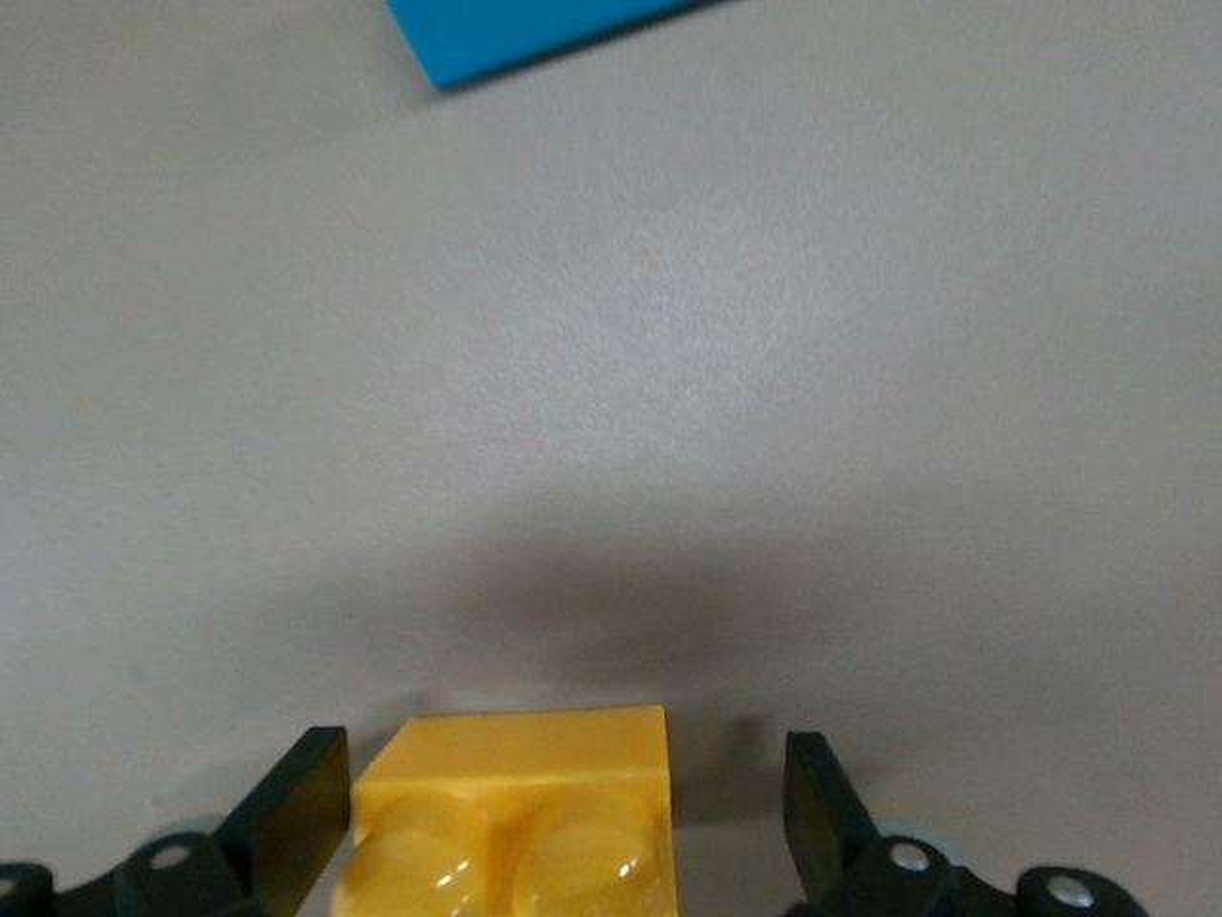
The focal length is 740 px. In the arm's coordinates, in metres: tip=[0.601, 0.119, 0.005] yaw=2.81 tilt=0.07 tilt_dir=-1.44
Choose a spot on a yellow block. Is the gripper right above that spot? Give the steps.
Yellow block: pixel (518, 810)
Going straight down, the gripper lands at: (570, 746)
Offset right in the image ≈ -0.008 m
Offset up in the image ≈ -0.003 m
Image right, in the arm's axes = (cos(yaw), sin(yaw)) = (cos(2.81), sin(2.81)) = (-0.946, 0.326)
Image up, in the arm's axes = (-sin(yaw), cos(yaw)) = (-0.326, -0.946)
Move = offset right * image right + offset up * image up = -0.008 * (-0.946, 0.326) + (-0.003) * (-0.326, -0.946) = (0.009, 0.000) m
New position = tip + move = (0.601, 0.119) + (0.009, 0.000) = (0.610, 0.119) m
Distance to move = sqrt(0.009^2 + 0.000^2) = 0.009 m
Lined up (within 0.02 m)? 0.009 < 0.02, so yes
